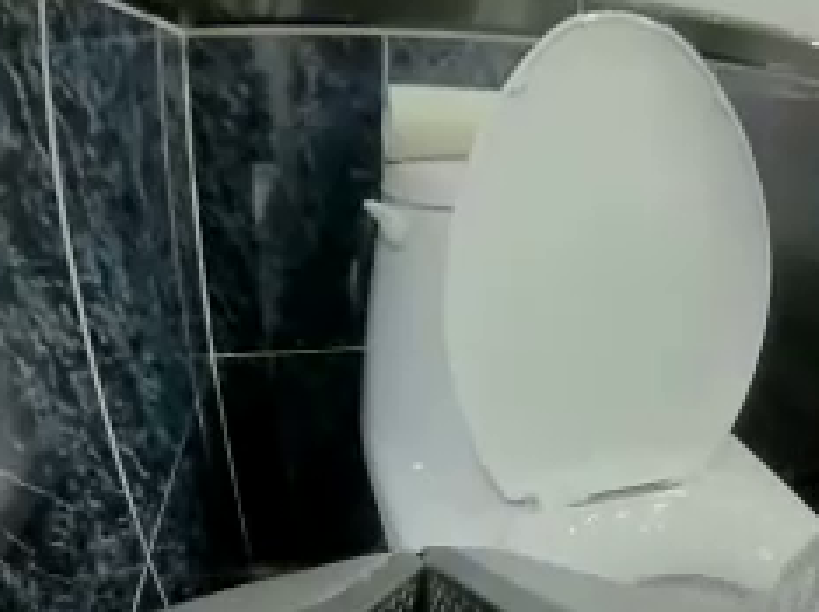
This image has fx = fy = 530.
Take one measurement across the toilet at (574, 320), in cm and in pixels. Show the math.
Physical size ≈ 42.8 cm
Opposite edges: (370, 356), (767, 287)
Apparent size = √((767 − 370)² + (356 − 287)²) = 403 px
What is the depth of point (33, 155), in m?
0.23
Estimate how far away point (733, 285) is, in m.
0.49
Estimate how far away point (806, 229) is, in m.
0.66
